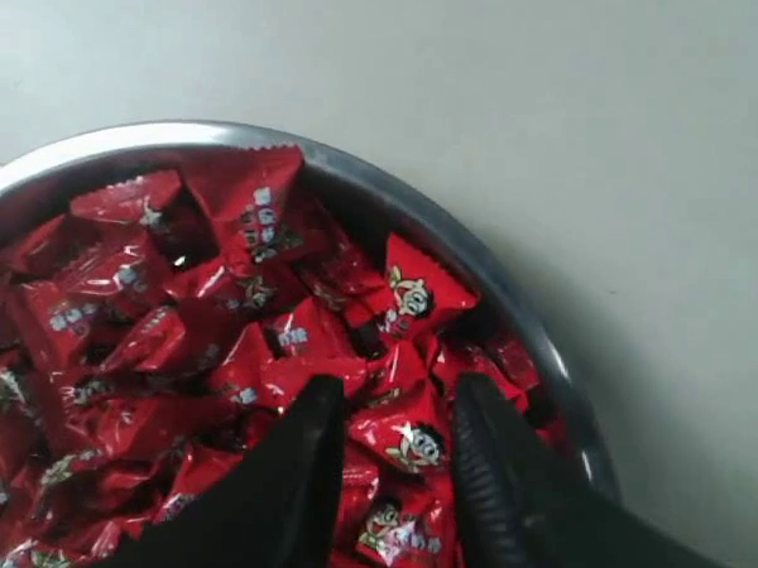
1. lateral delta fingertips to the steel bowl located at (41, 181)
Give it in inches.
Left by 3.9 inches.
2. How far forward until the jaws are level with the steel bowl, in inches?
2.9 inches.
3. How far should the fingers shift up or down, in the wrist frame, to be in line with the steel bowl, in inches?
Up by 1.1 inches.
